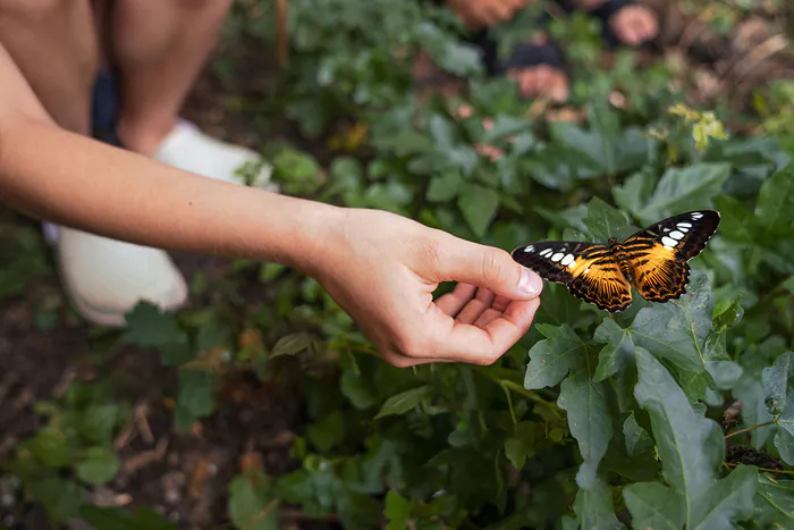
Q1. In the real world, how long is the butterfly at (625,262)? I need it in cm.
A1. 7.6

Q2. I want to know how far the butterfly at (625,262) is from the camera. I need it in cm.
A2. 36.7

